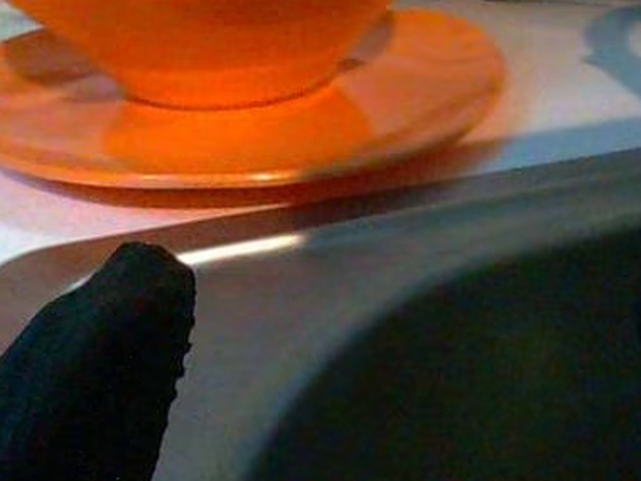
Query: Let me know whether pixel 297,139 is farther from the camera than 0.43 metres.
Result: No
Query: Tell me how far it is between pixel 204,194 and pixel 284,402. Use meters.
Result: 0.091
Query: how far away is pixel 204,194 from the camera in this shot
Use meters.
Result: 0.212
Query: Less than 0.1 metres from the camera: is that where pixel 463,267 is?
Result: No
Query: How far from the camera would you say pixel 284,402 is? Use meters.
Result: 0.140
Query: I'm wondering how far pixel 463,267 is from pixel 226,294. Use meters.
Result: 0.061
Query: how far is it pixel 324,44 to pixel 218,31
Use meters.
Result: 0.043
